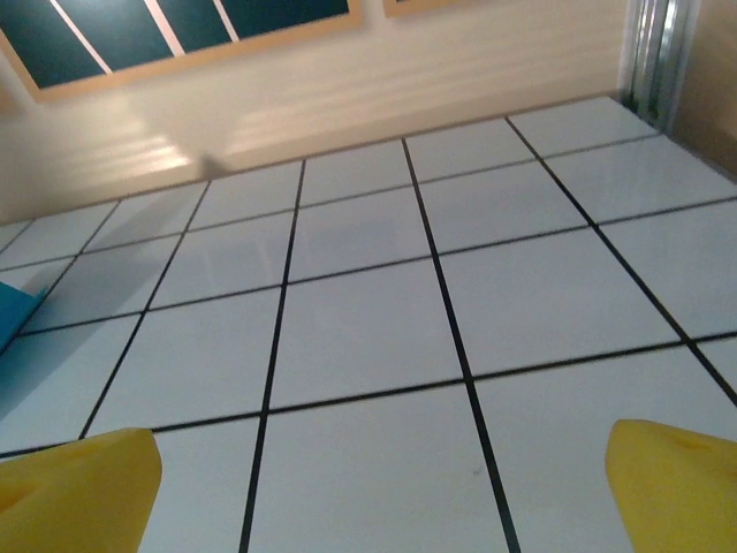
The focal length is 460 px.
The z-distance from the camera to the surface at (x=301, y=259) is 32.0 cm.
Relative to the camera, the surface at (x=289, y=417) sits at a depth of 21.8 cm.
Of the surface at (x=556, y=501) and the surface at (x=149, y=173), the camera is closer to the surface at (x=556, y=501).
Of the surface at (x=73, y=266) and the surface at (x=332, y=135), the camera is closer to the surface at (x=73, y=266).
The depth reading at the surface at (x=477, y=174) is 36.2 cm.
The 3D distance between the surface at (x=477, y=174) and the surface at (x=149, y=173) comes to 34.6 cm.
